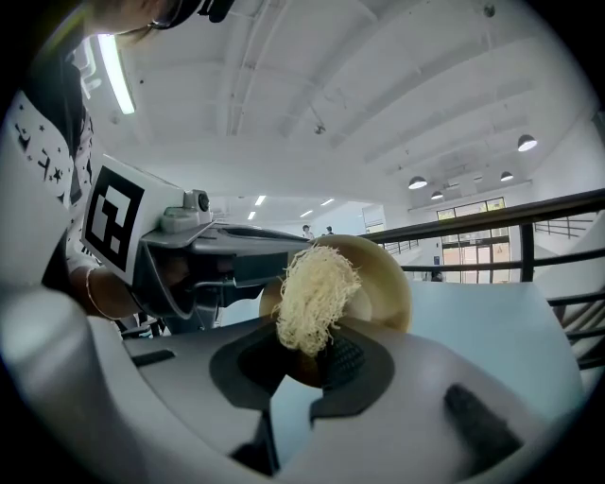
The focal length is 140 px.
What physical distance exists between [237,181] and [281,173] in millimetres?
972

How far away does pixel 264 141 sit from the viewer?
2.69 metres

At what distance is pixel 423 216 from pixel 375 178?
3261 mm

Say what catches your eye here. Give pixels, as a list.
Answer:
- pale stringy scrubber (311, 294)

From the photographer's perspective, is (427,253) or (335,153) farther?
(427,253)

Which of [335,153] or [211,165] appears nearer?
[211,165]

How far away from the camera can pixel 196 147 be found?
204.3 cm

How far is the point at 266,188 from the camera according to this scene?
113.86 inches

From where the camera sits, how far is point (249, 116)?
2.06 m

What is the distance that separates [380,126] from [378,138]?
1.474 feet

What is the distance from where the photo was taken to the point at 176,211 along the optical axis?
0.282ft

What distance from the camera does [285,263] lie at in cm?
10.9

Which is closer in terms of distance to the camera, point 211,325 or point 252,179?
point 211,325

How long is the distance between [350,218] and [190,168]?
547.3 cm

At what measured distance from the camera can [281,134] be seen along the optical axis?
2.79 meters

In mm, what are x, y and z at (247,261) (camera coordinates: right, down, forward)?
(-39, 14, 91)

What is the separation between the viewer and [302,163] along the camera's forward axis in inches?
126.20

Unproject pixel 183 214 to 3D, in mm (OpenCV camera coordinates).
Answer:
(-94, -21, 89)
